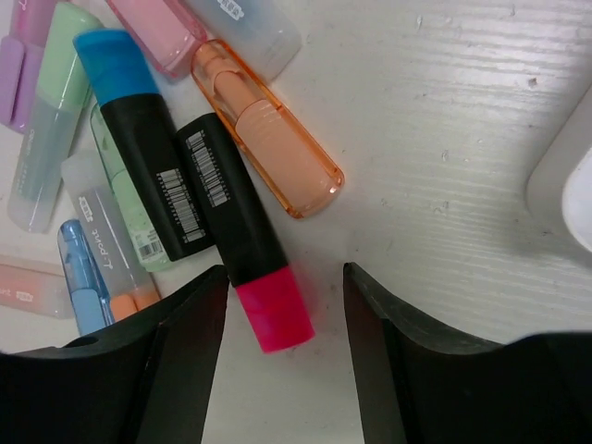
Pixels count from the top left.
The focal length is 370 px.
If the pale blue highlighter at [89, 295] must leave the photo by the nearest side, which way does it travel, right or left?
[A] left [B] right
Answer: A
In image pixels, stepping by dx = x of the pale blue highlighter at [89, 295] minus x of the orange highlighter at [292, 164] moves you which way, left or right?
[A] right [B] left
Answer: B
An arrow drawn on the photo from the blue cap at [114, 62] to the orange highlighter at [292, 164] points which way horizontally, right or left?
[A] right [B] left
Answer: A
